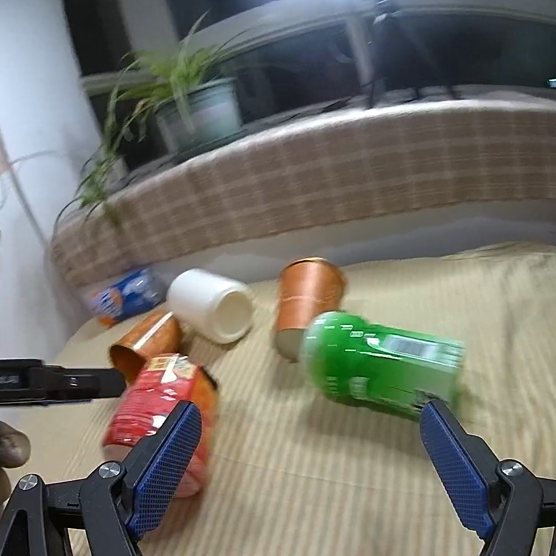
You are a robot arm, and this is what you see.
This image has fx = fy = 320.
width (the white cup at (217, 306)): 6.8 centimetres.
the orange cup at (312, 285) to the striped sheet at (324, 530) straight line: 21.2 centimetres.
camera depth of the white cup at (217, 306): 32.4 centimetres.
